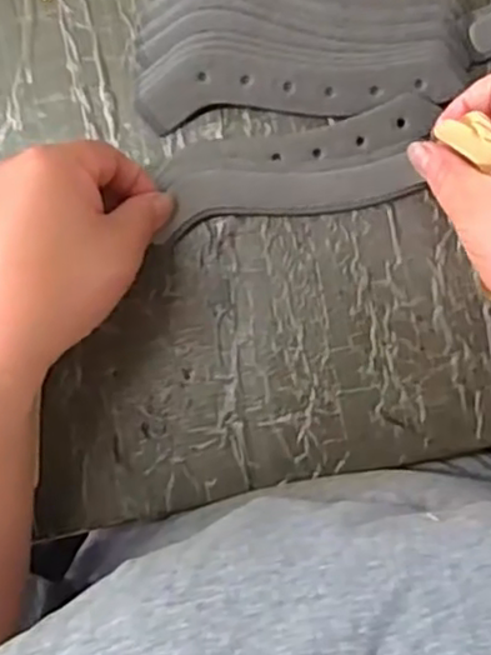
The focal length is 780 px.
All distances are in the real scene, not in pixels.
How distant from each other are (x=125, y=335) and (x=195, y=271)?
0.160 feet

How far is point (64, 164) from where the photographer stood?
1.072ft

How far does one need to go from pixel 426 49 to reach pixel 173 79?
12.6 centimetres

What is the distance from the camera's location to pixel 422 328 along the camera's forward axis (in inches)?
15.56

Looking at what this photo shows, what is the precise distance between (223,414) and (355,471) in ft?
0.241

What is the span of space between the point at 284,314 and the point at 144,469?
0.107 meters

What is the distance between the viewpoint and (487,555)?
0.922 feet

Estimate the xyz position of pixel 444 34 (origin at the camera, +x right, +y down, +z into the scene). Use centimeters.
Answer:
(9.8, -14.4, 37.7)

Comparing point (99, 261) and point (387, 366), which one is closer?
point (99, 261)

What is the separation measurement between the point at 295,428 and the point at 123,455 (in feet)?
0.294

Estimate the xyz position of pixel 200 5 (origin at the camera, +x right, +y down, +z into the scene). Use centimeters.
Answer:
(-2.2, -15.8, 37.9)

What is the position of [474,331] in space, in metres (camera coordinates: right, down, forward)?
(0.116, 0.002, 0.395)

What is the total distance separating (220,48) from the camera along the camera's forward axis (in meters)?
0.380

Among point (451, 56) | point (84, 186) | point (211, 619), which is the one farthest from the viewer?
point (451, 56)

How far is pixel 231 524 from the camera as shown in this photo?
0.323 metres

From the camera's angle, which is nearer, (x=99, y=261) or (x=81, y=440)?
(x=99, y=261)

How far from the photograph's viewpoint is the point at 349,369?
39.7cm

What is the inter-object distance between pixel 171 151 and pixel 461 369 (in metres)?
0.185

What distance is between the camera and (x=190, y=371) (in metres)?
0.404

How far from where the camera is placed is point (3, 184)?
32.9 cm

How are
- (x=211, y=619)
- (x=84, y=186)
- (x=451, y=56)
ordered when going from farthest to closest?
1. (x=451, y=56)
2. (x=84, y=186)
3. (x=211, y=619)

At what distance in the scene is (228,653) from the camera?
0.263m

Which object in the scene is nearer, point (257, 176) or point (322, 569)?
point (322, 569)
